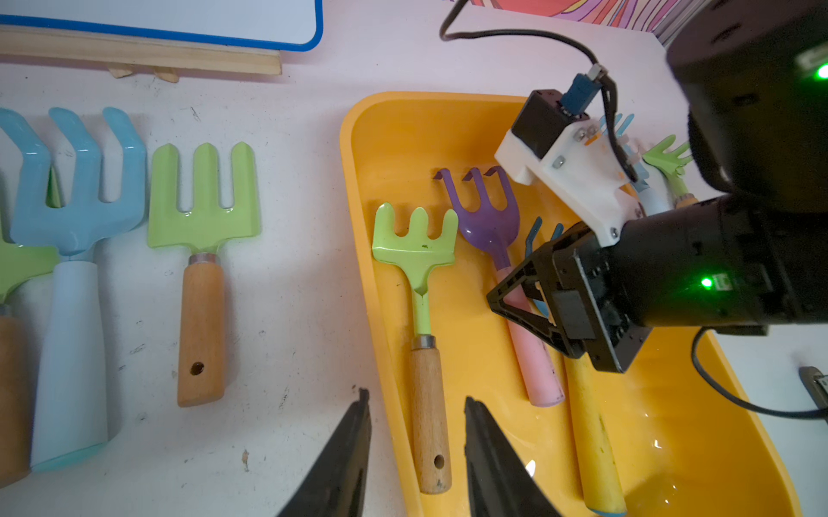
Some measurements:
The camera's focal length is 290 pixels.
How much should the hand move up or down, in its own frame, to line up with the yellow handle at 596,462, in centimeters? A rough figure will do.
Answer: down: 14 cm
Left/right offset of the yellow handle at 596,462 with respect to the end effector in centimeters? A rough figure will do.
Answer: right: 13 cm
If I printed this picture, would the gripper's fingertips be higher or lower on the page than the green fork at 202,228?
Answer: lower
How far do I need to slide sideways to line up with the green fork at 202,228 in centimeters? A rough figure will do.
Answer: left: 16 cm
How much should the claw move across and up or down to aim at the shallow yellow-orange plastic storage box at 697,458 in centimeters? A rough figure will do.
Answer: right: 22 cm; down: 15 cm
